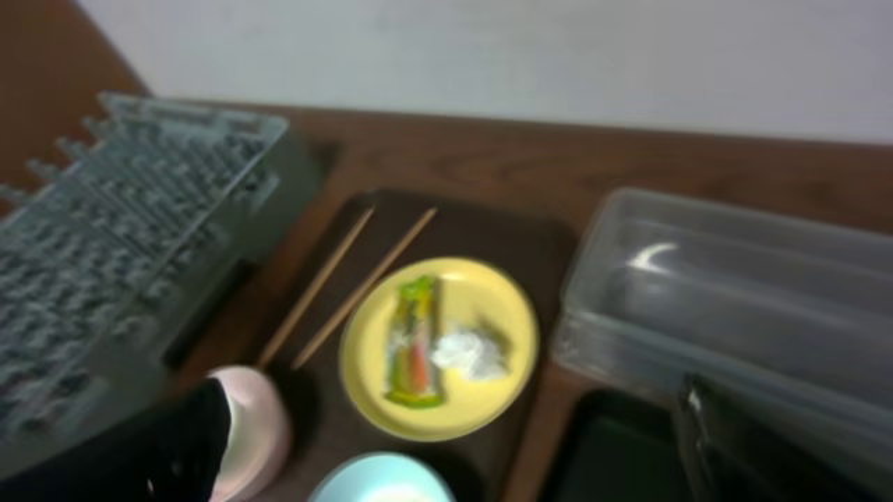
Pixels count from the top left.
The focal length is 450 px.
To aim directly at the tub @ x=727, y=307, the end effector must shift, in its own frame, down.
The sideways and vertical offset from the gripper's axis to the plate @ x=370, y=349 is 2.9 inches left and 8.3 inches down.
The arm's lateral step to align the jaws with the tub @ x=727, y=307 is 9.8 inches right.
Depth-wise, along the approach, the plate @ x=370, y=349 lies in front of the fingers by 11.8 inches.
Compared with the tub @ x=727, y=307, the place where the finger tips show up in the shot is lower.
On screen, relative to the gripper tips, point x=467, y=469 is lower.
